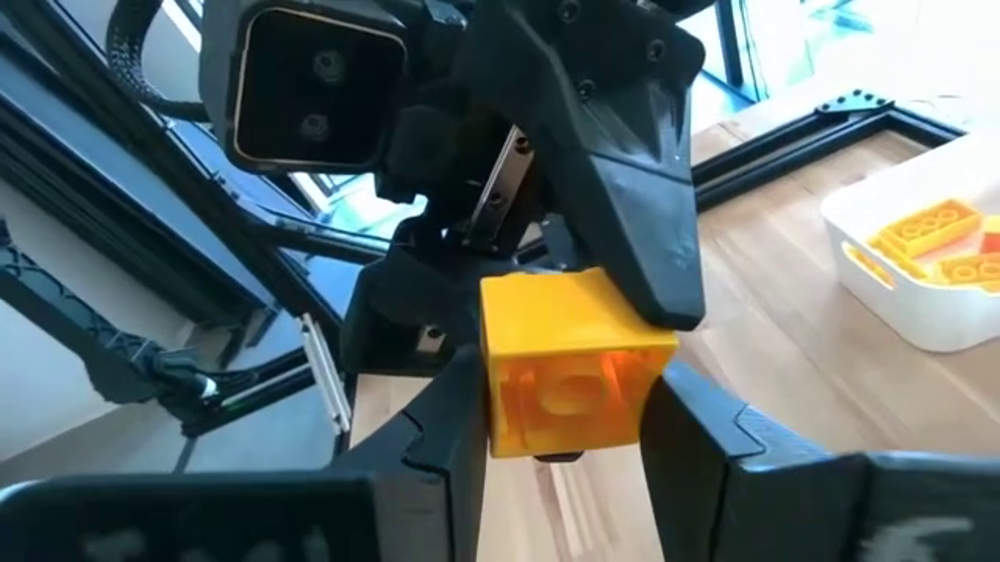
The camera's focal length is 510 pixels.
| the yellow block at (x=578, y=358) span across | 3.2 centimetres. |
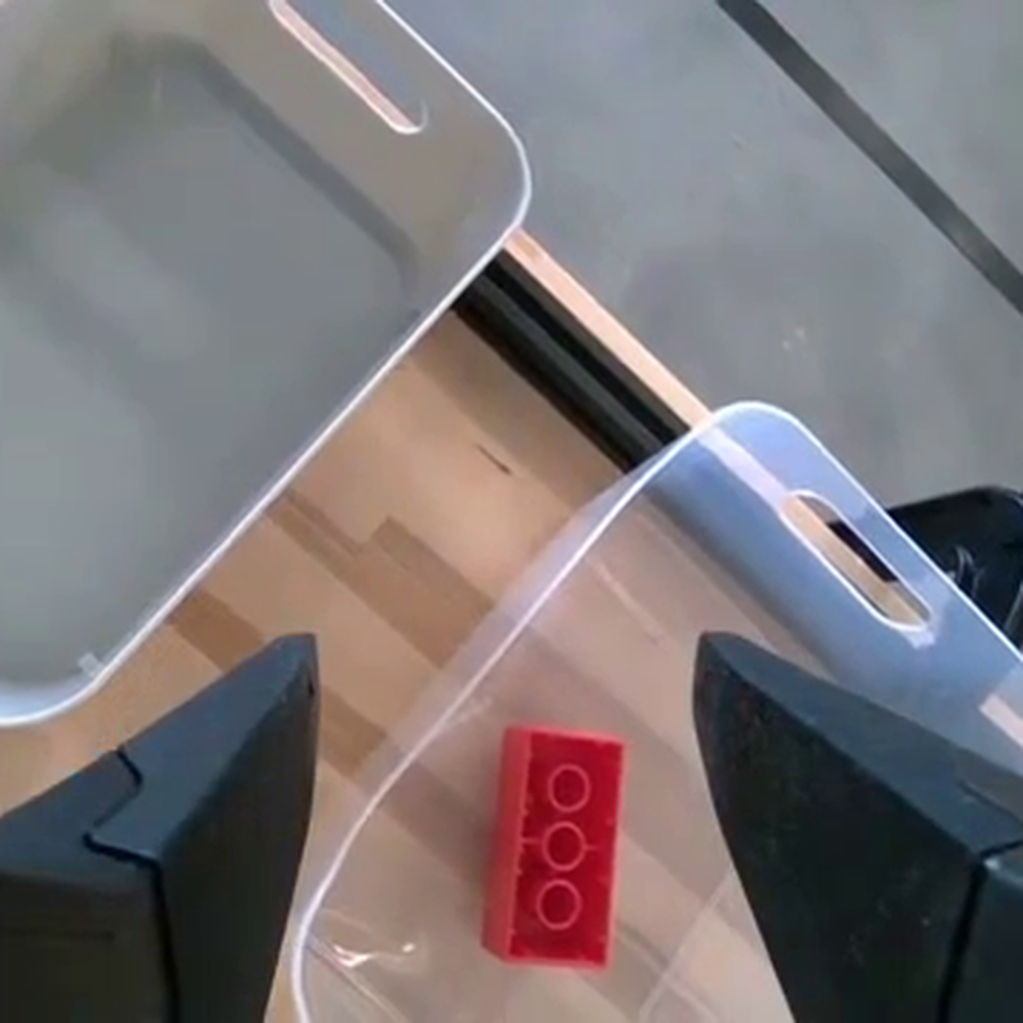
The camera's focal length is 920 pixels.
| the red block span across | 3.5 centimetres. |
